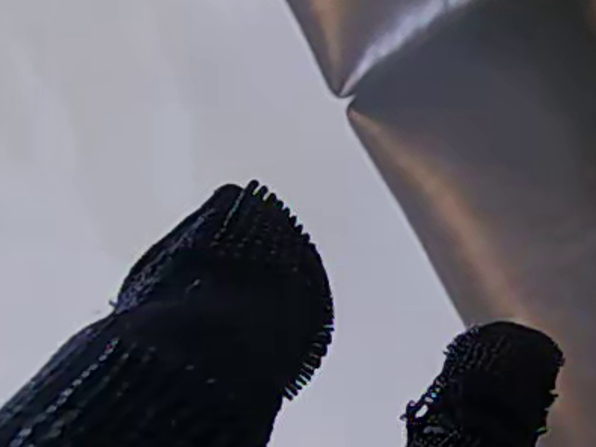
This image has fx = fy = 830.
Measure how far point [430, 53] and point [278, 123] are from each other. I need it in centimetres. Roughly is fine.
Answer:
13 cm.
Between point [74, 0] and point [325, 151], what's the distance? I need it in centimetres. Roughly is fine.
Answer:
25 cm.
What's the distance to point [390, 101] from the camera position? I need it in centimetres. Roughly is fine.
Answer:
65 cm.
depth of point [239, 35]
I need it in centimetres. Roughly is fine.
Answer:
71 cm.
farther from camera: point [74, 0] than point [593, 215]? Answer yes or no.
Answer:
Yes.
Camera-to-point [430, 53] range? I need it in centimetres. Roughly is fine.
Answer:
65 cm.
